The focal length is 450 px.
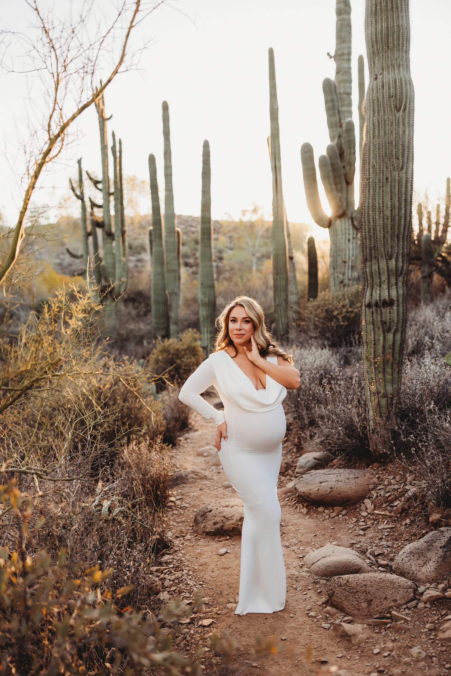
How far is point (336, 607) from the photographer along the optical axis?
277 centimetres

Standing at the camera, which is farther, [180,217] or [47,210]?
[180,217]

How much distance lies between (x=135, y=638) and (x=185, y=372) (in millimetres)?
7905

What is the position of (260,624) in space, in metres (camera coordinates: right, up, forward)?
(0.20, -1.66, 2.62)

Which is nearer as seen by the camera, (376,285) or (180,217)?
(376,285)

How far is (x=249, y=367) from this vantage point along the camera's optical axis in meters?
2.95

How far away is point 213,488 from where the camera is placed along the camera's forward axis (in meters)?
5.00

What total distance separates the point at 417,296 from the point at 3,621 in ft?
47.2

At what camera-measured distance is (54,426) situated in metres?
3.78

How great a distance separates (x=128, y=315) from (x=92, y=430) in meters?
12.4

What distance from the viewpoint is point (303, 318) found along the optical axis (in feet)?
36.9

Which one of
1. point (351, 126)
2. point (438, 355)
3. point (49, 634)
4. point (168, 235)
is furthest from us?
point (168, 235)

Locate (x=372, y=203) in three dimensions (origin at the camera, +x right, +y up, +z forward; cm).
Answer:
(139, 127, 427)

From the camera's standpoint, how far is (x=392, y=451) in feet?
13.7

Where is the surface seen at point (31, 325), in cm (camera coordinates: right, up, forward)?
(-136, 9, 316)

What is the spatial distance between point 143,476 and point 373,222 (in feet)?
10.6

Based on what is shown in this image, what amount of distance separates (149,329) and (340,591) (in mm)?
12340

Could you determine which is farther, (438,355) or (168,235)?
(168,235)

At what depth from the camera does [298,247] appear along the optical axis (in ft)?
133

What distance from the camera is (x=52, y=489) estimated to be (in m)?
2.74

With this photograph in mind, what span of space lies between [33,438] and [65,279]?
14192mm

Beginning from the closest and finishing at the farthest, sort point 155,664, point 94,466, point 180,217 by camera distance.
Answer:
point 155,664 → point 94,466 → point 180,217

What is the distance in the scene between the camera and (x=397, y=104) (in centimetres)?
420
